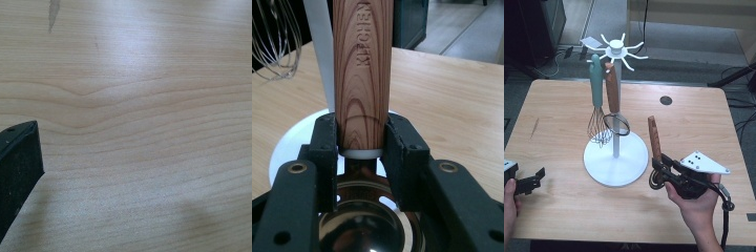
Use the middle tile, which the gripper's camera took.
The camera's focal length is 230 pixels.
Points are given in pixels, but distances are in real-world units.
The spot at pixel (503, 80) and the spot at pixel (377, 30) are 411 mm apart.
The camera sees the spot at pixel (465, 108) at a depth of 380 mm.
Measured from the camera, the spot at pixel (309, 61) sits behind the spot at pixel (432, 117) by 183 mm.
The distance from the camera to the spot at pixel (394, 52) minus the distance to the spot at pixel (377, 30) comes out to 461 mm.
The depth gap between the spot at pixel (503, 80) and the farther spot at pixel (399, 26) is 1183 mm.
The distance separating the spot at pixel (399, 26) and the spot at pixel (309, 61) is roughly 1233 mm.
Straight-line distance, the spot at pixel (394, 52) to the spot at pixel (465, 108): 247 mm.
